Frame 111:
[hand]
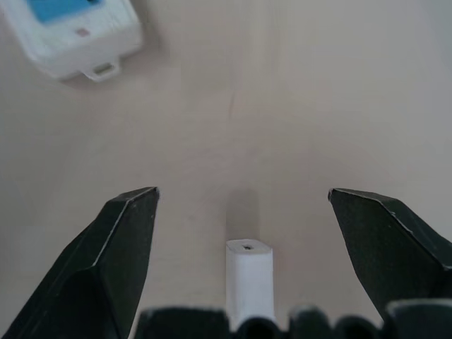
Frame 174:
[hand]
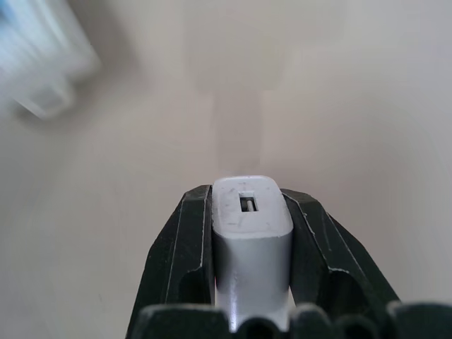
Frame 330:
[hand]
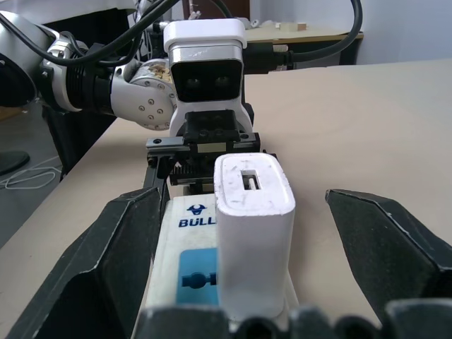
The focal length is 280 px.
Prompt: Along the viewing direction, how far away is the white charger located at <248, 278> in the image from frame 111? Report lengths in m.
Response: 0.157 meters

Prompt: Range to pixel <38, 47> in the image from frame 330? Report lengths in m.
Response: 0.230 meters

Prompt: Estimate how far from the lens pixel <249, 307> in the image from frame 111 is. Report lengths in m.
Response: 0.159 meters

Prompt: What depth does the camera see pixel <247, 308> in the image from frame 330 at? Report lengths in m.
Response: 0.091 meters

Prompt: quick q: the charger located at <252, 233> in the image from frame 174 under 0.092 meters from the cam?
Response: yes

